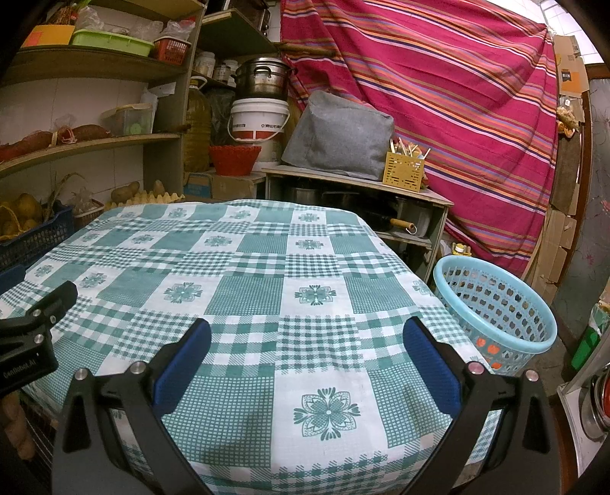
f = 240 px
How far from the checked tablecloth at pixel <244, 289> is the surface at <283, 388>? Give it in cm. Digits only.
14
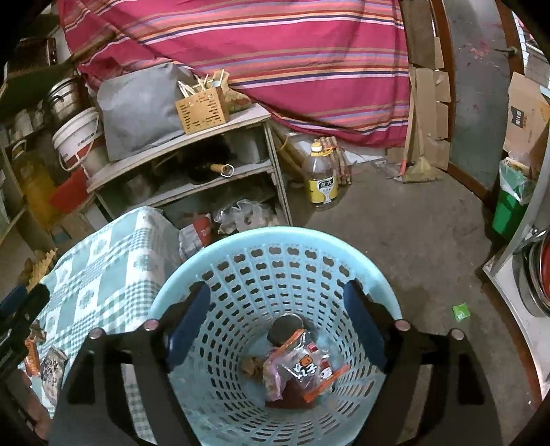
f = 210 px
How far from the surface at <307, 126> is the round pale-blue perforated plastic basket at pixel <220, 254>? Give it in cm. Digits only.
98
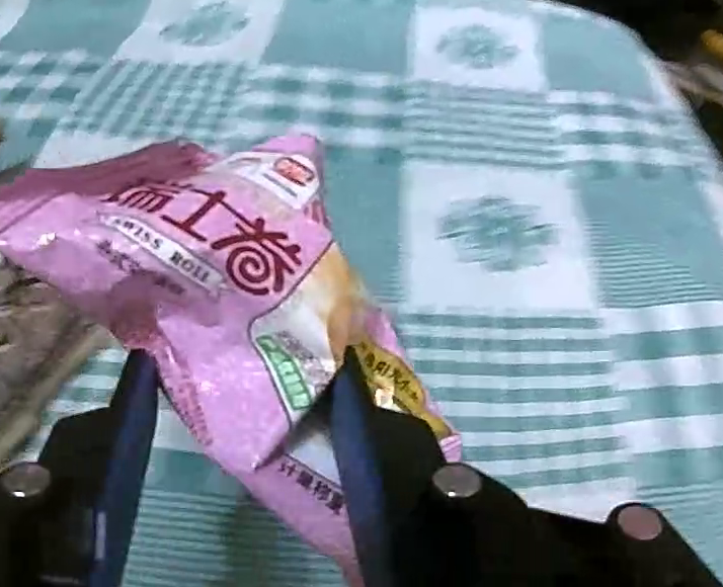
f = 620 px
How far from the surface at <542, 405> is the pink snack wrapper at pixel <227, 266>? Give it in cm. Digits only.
14
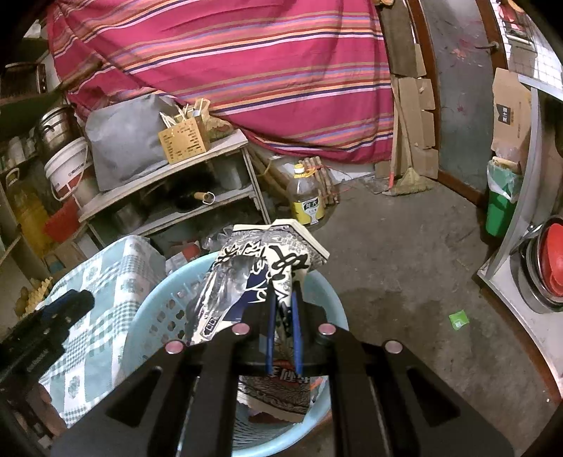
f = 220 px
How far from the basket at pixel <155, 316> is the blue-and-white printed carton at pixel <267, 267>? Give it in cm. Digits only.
21
